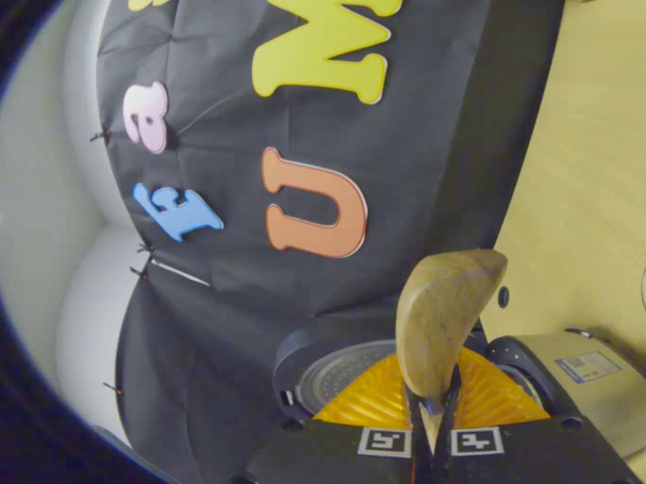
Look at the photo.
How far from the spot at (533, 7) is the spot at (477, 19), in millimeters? 138 mm
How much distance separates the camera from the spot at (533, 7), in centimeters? 36 cm
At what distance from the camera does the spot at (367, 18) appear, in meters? 0.47 m
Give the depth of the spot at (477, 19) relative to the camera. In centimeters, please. 42 cm
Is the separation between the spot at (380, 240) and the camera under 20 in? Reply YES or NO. NO
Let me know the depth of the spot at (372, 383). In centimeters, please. 11 cm
